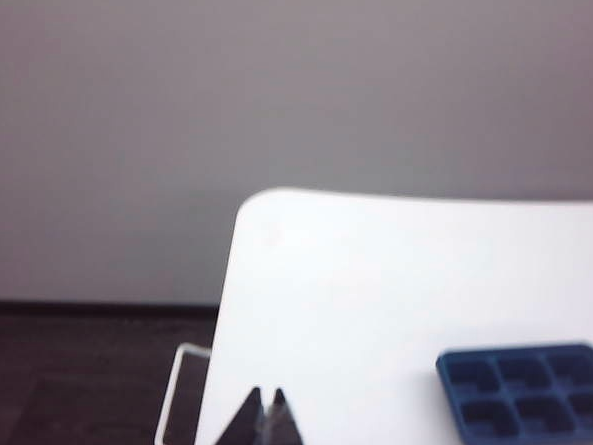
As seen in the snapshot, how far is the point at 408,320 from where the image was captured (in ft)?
1.17

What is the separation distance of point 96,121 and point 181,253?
1.142 feet

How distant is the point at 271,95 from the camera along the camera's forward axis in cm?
77.3

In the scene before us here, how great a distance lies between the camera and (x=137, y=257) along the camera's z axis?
3.492ft

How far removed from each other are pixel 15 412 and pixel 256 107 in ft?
2.96

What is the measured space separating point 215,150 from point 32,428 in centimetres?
76.3

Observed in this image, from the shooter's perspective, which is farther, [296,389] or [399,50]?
[399,50]

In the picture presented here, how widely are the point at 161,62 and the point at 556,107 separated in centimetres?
66.7

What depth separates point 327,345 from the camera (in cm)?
34.1

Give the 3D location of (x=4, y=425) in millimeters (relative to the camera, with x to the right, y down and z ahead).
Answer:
(-657, 458, 1038)

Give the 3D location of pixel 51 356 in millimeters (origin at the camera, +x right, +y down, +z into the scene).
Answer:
(-621, 340, 1175)

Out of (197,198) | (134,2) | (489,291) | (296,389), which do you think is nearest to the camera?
(296,389)

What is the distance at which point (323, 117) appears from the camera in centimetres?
79.6

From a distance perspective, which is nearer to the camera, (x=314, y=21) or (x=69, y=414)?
(x=314, y=21)

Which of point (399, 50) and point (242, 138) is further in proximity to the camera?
point (242, 138)

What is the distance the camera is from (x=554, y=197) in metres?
0.90

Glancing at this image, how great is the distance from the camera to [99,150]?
86.4 cm

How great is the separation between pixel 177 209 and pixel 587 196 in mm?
830

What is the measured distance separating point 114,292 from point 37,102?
1.711 feet

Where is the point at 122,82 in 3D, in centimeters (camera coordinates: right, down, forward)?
(-29.1, -23.5, 77.3)

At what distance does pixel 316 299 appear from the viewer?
14.76 inches

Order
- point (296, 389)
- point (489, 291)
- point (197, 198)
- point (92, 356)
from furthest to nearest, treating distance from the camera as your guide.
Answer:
point (92, 356) > point (197, 198) > point (489, 291) > point (296, 389)

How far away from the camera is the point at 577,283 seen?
38.2 centimetres
